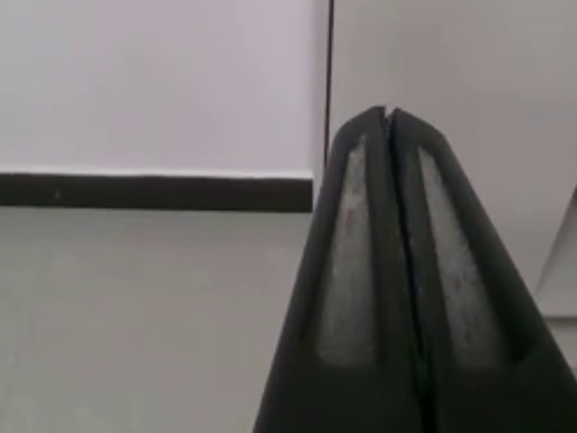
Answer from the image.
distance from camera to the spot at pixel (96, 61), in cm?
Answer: Roughly 112.1 cm.
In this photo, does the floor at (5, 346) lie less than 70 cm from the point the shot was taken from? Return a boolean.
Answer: False
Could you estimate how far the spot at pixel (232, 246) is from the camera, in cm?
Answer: Looks like 129.8 cm.
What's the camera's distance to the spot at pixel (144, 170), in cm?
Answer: The camera is 129.4 cm from the spot at pixel (144, 170).
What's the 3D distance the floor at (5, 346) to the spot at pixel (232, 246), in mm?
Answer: Roughly 383 mm.
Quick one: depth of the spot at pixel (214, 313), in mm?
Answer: Roughly 1227 mm.
